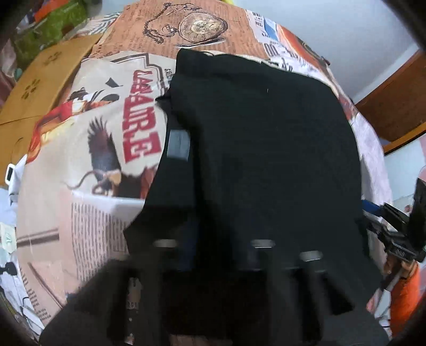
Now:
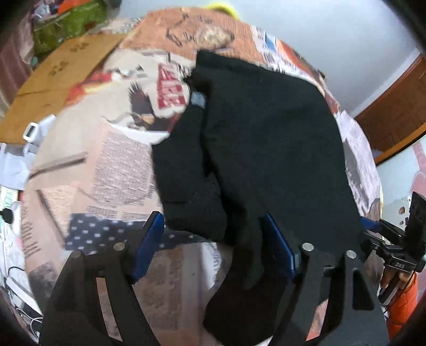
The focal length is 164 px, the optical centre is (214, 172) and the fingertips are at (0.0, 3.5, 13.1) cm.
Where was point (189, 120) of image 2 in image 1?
[170, 184]
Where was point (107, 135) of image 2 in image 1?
[72, 207]
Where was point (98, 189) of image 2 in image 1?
[81, 271]
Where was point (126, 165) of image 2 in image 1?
[102, 245]
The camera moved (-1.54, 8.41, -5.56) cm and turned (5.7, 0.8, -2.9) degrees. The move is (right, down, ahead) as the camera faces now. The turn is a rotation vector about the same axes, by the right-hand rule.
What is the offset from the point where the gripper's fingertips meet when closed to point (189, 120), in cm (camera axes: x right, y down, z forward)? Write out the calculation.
Match in image 1: (170, 184)
Lens distortion: small
Without the rotation = (170, 184) rotated by (-5.7, -0.8, 2.9) degrees = (166, 198)
Parallax in y = 198 - 120 = 78 px
Pixels from centre = 198 - 172 = 26 px
Depth = (focal length * move down - pixels from centre * move ahead) / parallax = (164 * 8.41 - 26 * (-5.56)) / 78 = (1379.24 - (-144.56)) / 78 = 1523.8 / 78 = 19.5 cm
Right of the camera: about -3.0 cm
Down from the camera: about -6.5 cm
From the fingertips = (right, down, depth) - fingertips = (-3.0, -6.5, 19.5) - (0.0, 3.5, 13.1) = (-3.0, -10.0, 6.4) cm
Would closing now pinch that exact spot? no
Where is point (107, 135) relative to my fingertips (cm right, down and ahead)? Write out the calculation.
Match in image 1: (72, 207)
Lens distortion: too large to triangulate
Depth: about 16.6 cm
Right of the camera: about -13.1 cm
Down from the camera: about -4.6 cm
From the fingertips = (right, down, depth) - fingertips = (-13.1, -4.6, 16.6) - (0.0, 3.5, 13.1) = (-13.1, -8.1, 3.5) cm
Would closing now pinch that exact spot? no
